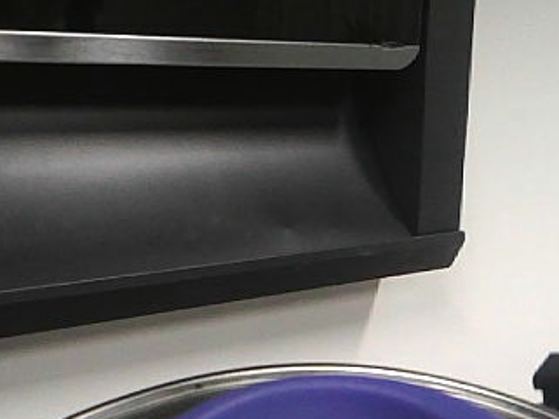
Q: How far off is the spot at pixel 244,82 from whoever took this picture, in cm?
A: 47.2
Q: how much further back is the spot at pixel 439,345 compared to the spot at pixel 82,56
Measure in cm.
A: 21.6
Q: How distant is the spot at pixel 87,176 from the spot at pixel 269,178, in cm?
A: 9.8
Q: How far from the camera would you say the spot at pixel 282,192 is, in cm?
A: 46.6
